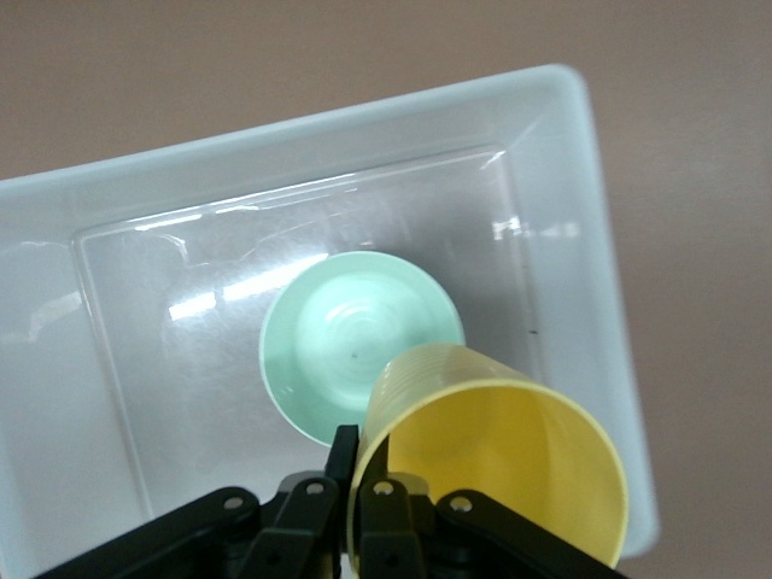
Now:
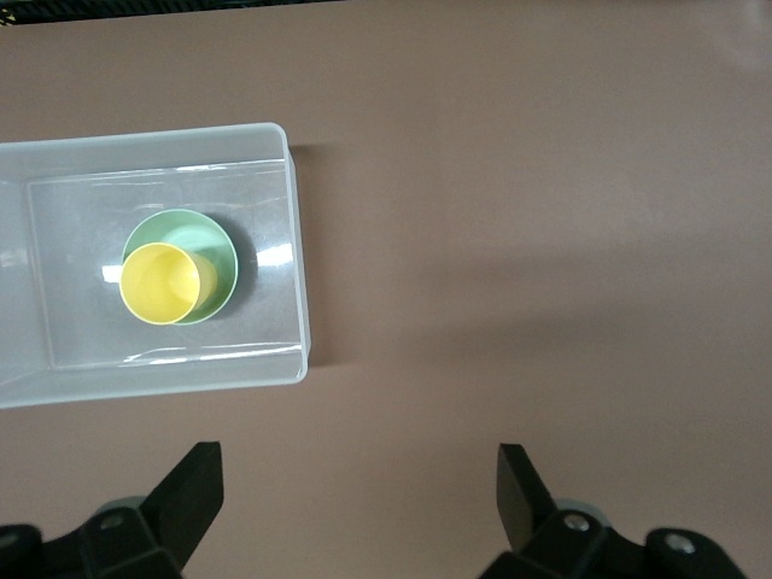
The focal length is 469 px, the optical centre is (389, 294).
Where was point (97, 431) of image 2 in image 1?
out of view
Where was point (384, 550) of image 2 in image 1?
out of view
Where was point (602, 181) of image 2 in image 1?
out of view
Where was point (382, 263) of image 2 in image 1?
[670, 296]
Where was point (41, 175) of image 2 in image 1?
[100, 223]
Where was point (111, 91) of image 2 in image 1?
[195, 67]
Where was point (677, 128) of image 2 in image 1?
out of view
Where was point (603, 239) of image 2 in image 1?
out of view
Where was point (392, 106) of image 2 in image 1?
[666, 31]
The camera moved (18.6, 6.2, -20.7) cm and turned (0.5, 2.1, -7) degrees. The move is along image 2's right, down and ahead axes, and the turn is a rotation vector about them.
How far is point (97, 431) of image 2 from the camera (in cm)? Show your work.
In image 1: out of view, so can't triangulate
Depth by eye ≈ 53.5 cm
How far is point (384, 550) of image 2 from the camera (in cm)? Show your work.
In image 1: out of view, so can't triangulate
Depth by eye ≈ 55.6 cm
